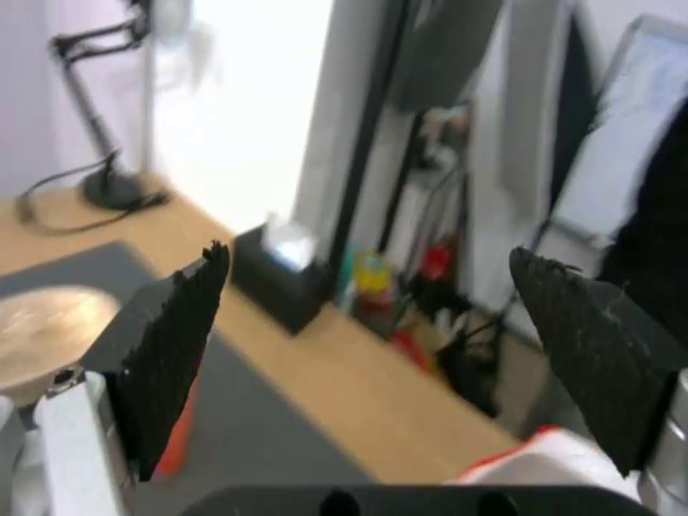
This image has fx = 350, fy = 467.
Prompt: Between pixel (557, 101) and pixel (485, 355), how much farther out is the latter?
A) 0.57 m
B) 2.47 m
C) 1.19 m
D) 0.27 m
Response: C

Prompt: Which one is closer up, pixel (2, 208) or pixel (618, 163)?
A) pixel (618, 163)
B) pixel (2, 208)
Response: B

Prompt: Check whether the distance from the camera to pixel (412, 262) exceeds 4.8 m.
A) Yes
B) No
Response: B

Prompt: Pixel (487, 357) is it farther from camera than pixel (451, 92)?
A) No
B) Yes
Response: B

